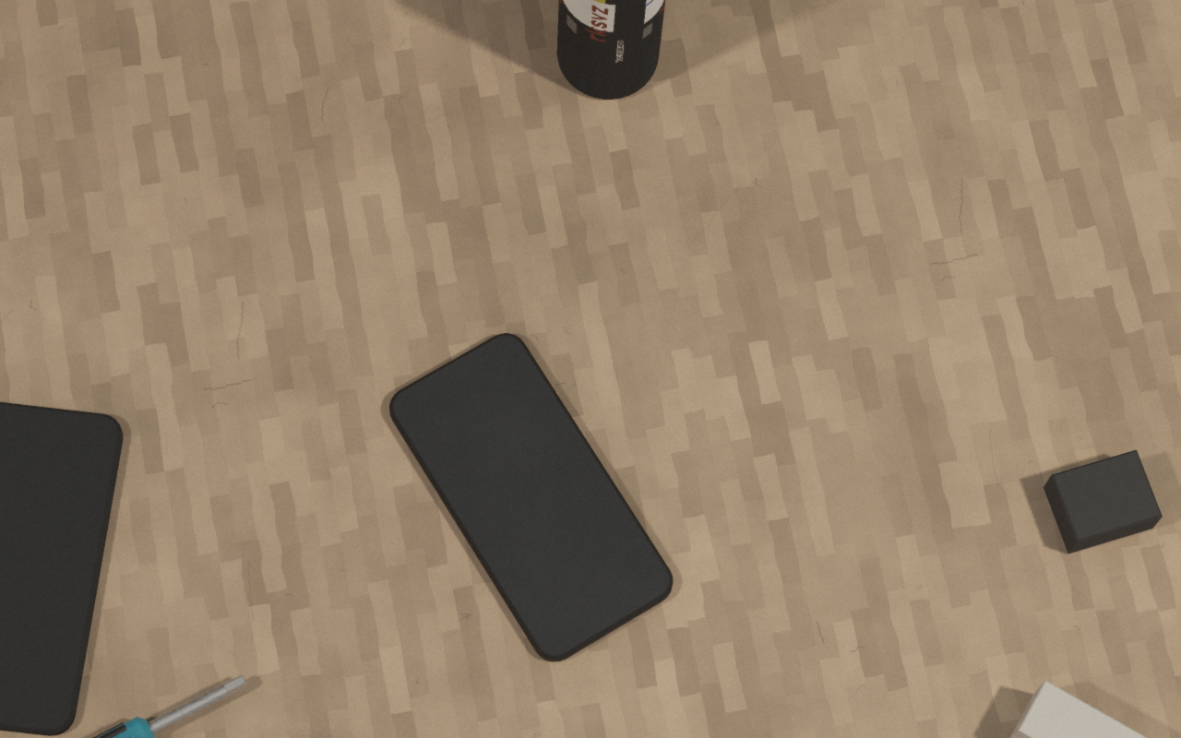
### Tell me how far into the scene point (817,325) sits, measured from the camera.
Somewhere near 1.43 m.

### Along the viewing direction, how far away is the phone at pixel (530,497)?
Depth: 1.39 m.

### Length of the straight line joining the phone at pixel (530,497) and the block at pixel (1102,501)?
I'd say 0.28 m.

### how far between point (500,455) and point (982,492)
Just about 0.24 m.

### How far off is the block at pixel (1102,501) from whoever took this picture?
Maybe 1.38 m.

### What depth does the camera see point (1067,260) at?
It's roughly 1.45 m from the lens.

### Is point (156,315) out past 0.8 m from the camera? True or false?
True.

